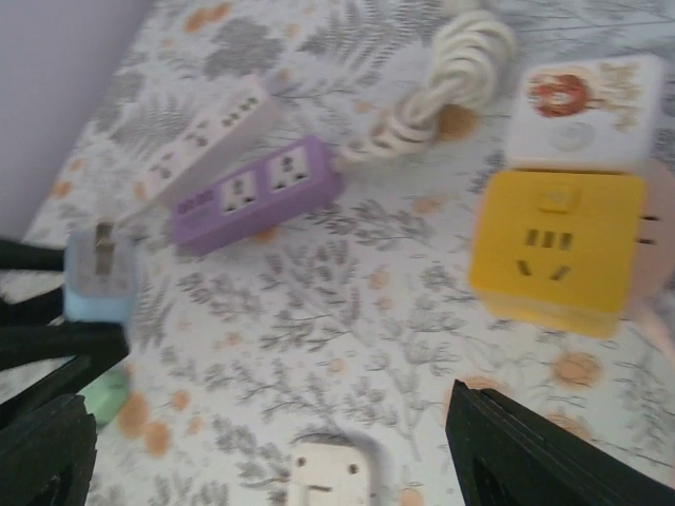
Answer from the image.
Prompt: If the white power strip and the yellow cube socket got mixed up and traded places, where would the white power strip sit relative to the yellow cube socket afterward, left or right?
Response: right

Prompt: Should the camera pan left to bring the white power strip to the centre of the shot?
Response: yes

Prompt: Cutting away the image from the top down, is the yellow cube socket gone before the white power strip?
Response: no

Prompt: Scanning this photo from top to bottom, which do you reach first, the white cube at (586,111) or the yellow cube socket?
Response: the white cube

Prompt: If they were matching objects, which would take up fewer pixels in this wrist-camera shot, the white cube at (586,111) or the white power strip?
Response: the white power strip

